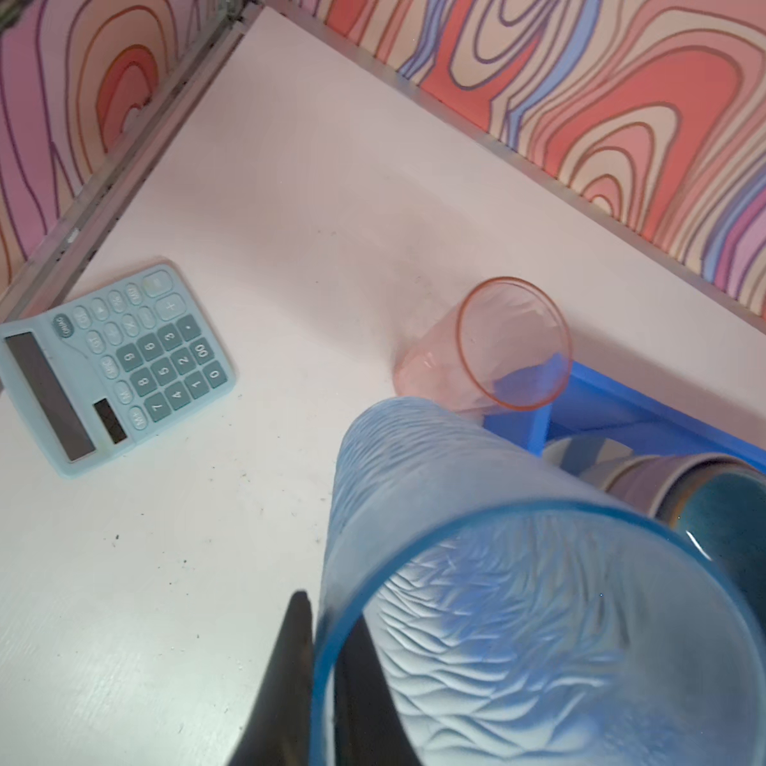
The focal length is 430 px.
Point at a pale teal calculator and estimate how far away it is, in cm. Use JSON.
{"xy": [111, 365], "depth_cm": 33.1}
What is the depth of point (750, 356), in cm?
50.3
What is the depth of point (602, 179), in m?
0.49
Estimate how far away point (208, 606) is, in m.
0.34
